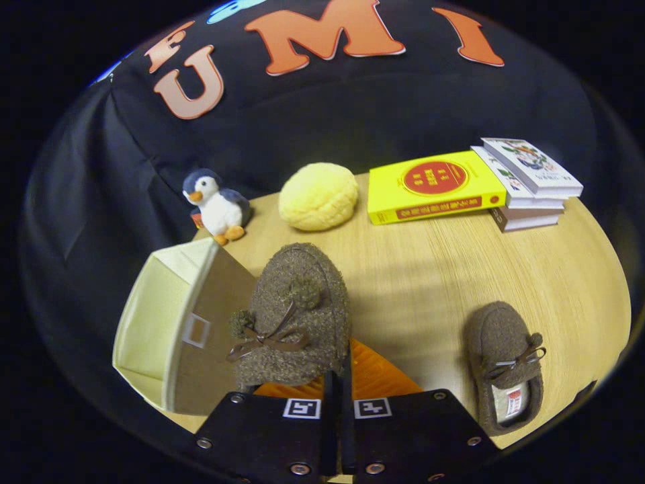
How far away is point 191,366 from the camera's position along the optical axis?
167mm

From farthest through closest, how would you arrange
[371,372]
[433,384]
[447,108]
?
[447,108]
[433,384]
[371,372]

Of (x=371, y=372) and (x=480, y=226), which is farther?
(x=480, y=226)

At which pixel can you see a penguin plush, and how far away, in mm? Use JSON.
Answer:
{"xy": [217, 205], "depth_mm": 501}

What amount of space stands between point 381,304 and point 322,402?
256 mm

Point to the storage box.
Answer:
[172,329]

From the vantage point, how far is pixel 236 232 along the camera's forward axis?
1.743 ft

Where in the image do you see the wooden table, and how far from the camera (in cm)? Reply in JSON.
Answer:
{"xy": [426, 268], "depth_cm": 30.9}

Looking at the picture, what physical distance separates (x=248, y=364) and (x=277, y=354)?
0.019m

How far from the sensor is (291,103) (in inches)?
19.48

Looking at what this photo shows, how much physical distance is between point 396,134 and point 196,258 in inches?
22.35

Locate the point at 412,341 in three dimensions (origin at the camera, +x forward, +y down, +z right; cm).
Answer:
(24.6, 15.1, 11.6)

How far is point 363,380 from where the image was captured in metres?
0.083

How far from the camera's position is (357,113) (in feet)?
1.592

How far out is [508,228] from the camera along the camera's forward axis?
28.0 cm

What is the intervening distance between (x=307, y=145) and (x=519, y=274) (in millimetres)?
634

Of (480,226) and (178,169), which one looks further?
(178,169)

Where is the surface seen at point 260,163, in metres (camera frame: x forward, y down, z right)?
(0.688, -0.308, -0.215)

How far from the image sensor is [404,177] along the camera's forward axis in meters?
0.418

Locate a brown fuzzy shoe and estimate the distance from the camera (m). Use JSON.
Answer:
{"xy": [295, 316], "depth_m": 0.122}

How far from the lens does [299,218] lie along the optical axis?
1.337 ft

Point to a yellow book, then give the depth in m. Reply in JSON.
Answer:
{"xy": [433, 187], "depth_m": 0.358}

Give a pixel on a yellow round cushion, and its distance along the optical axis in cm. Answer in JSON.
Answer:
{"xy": [318, 195], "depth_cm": 38.3}
